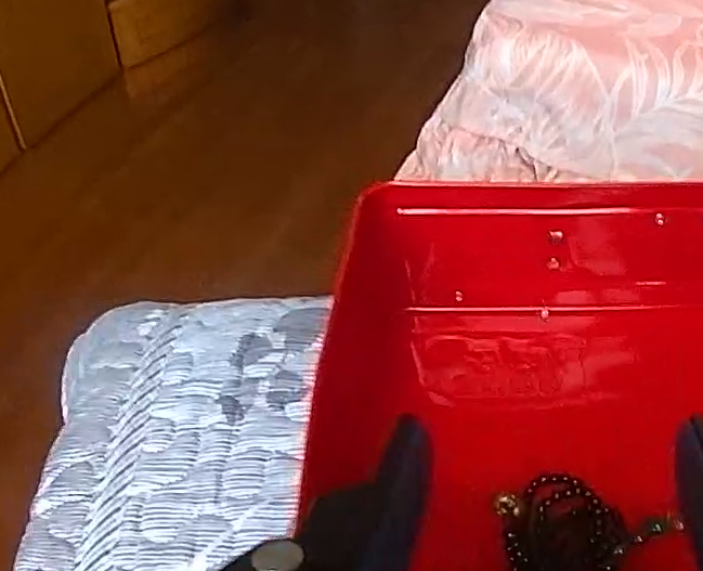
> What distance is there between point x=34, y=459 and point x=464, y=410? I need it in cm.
84.4 cm
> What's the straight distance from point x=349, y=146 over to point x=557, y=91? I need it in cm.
75.7 cm
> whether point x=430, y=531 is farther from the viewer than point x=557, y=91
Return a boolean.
False
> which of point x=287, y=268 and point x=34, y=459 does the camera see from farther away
Point x=287, y=268
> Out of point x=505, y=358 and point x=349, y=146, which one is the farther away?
Point x=349, y=146
